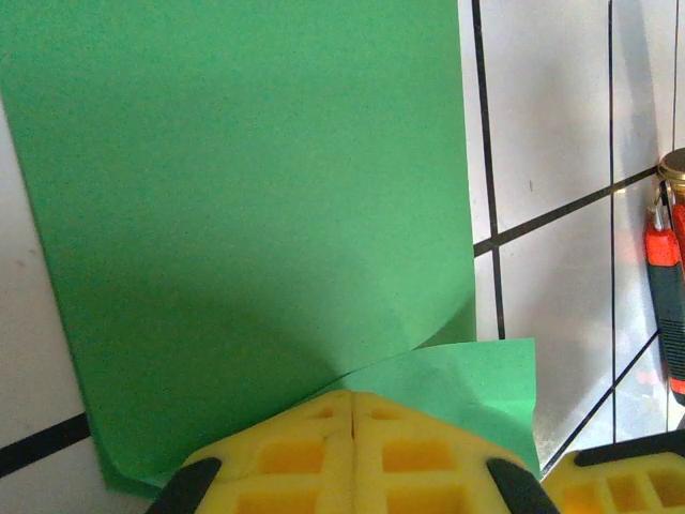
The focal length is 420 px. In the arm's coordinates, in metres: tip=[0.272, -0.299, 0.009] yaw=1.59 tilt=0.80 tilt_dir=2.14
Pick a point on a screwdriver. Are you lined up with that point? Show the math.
Screwdriver: pixel (669, 289)
Spot straight below the gripper: (340, 410)
Error right in the picture ~ 0.228 m
Error up in the picture ~ 0.007 m
Picture right, in the arm's axes = (cos(yaw), sin(yaw)) = (cos(1.59), sin(1.59)) = (-0.019, 1.000)
Picture up, in the arm's axes = (-sin(yaw), cos(yaw)) = (-1.000, -0.019)
Move = error right * picture right + error up * picture up = 0.228 * (-0.019, 1.000) + 0.007 * (-1.000, -0.019) = (-0.011, 0.228) m
Target = tip + move = (0.272, -0.299) + (-0.011, 0.228) = (0.261, -0.071) m
Length of the move = sqrt((-0.011)**2 + 0.228**2) = 0.228 m
Lined up (within 0.02 m)? 0.228 >= 0.02, so no
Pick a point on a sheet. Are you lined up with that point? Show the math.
Sheet: pixel (246, 193)
Spot straight below the gripper: (340, 410)
Error right in the picture ~ -0.023 m
Error up in the picture ~ 0.047 m
Picture right, in the arm's axes = (cos(yaw), sin(yaw)) = (cos(1.59), sin(1.59)) = (-0.019, 1.000)
Picture up, in the arm's axes = (-sin(yaw), cos(yaw)) = (-1.000, -0.019)
Move = error right * picture right + error up * picture up = -0.023 * (-0.019, 1.000) + 0.047 * (-1.000, -0.019) = (-0.047, -0.024) m
Target = tip + move = (0.272, -0.299) + (-0.047, -0.024) = (0.225, -0.323) m
Length of the move = sqrt((-0.047)**2 + (-0.024)**2) = 0.053 m
Lined up (within 0.02 m)? 0.053 >= 0.02, so no
